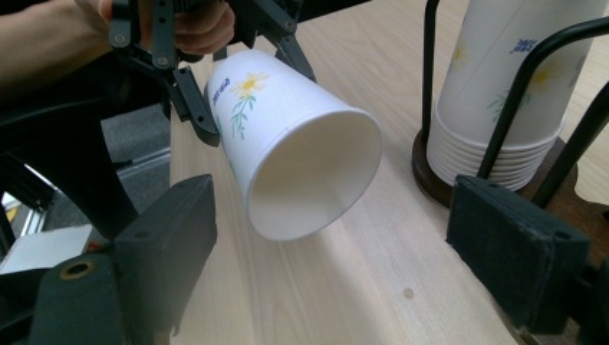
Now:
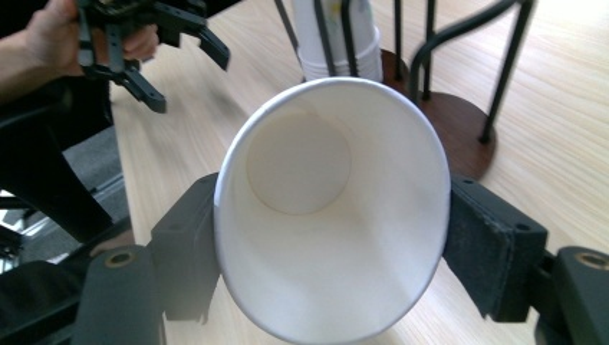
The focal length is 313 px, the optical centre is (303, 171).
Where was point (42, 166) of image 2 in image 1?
[82, 156]
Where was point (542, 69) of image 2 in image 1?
out of view
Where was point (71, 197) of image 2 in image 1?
[104, 193]
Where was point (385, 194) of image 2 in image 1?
out of view
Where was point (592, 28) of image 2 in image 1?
out of view
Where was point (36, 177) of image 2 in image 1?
[74, 167]
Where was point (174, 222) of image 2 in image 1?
on the gripper
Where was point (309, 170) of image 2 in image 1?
out of view
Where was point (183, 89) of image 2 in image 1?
hidden
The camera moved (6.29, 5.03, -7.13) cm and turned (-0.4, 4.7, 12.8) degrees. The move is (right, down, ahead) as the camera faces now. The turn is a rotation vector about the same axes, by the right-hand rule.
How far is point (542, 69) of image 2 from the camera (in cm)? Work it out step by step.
In image 1: out of view, so can't triangulate
Depth ≈ 26.8 cm
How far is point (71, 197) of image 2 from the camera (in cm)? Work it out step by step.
In image 1: (104, 193)
Lens distortion: small
Without the rotation = (104, 193) rotated by (0.4, -4.7, -12.8) degrees = (77, 241)
Parallax in y = 241 - 197 = 44 px
Pixels from centre = 241 - 171 = 70 px
Depth = (focal length * move down - pixels from centre * move ahead) / parallax = (313 * 5.03 - 70 * (-7.13)) / 44 = (1574.39 - (-499.1)) / 44 = 2073.49 / 44 = 47.1 cm
